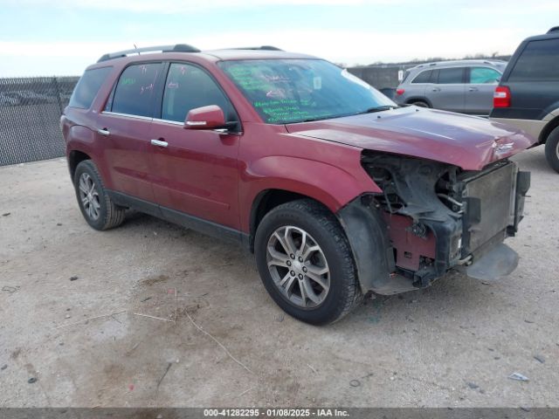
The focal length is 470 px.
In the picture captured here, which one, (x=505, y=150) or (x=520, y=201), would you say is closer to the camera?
(x=505, y=150)

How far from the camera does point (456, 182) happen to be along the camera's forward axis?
9.50ft

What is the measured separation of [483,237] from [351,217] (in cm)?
100

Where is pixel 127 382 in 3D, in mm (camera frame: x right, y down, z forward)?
(-918, 1044, 2807)

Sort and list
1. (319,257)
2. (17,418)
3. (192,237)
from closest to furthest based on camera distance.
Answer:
(17,418) < (319,257) < (192,237)

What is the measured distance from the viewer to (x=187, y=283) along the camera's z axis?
4078mm

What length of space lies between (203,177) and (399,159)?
1.60m

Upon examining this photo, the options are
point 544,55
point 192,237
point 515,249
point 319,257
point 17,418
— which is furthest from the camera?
point 544,55

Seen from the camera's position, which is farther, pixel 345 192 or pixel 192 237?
pixel 192 237

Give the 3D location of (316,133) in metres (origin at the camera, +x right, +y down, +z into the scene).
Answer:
(0.25, -0.52, 3.14)

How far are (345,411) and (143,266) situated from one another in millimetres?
2655

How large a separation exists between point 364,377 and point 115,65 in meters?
4.00

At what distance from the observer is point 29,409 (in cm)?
263

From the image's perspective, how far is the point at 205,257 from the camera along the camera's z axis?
4598mm

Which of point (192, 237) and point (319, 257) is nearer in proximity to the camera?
point (319, 257)

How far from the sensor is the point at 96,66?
5.32m

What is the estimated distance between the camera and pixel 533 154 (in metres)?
8.45

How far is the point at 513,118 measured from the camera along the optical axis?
23.3 ft

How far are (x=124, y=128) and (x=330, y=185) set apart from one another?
8.32 ft

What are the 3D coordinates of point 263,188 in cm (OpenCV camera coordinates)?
(-11, -15, 328)

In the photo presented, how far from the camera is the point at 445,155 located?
264cm

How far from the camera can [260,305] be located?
3623 millimetres

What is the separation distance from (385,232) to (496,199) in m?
0.94
